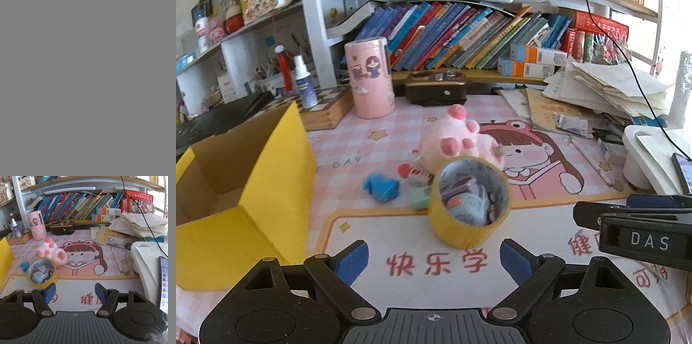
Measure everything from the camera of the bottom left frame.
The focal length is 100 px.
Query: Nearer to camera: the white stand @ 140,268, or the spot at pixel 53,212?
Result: the white stand @ 140,268
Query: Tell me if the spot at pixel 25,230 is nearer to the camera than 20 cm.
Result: no
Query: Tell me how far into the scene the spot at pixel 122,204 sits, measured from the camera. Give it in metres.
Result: 0.484 m
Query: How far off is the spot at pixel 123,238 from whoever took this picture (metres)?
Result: 0.417 m
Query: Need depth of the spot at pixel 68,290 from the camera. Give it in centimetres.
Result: 24.1 cm
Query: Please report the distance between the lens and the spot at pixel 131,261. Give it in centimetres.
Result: 30.7 cm
